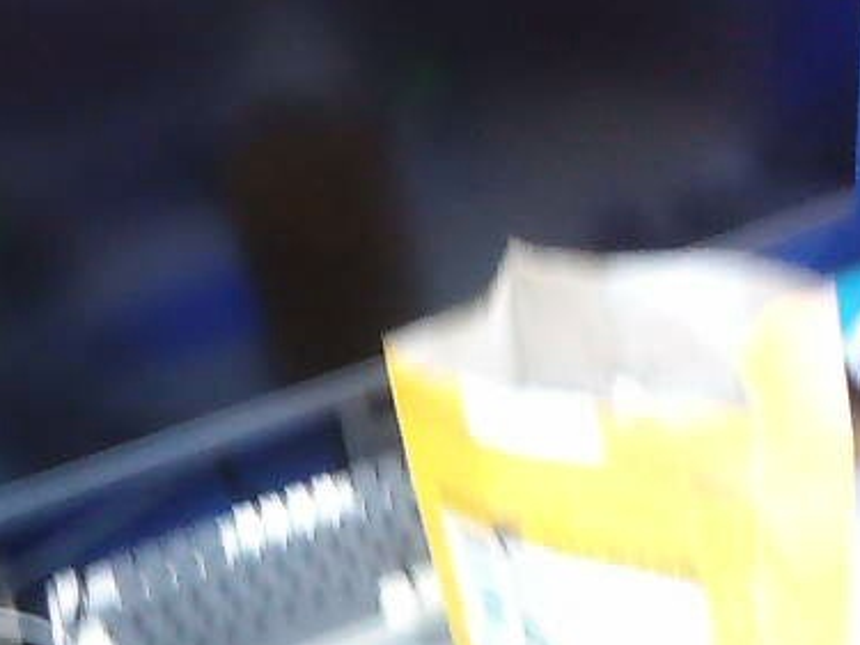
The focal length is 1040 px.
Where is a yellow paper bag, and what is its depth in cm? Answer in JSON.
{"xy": [627, 430], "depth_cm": 35.0}
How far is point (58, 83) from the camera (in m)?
0.472
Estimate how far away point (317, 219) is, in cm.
54.7
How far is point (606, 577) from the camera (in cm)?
39.6
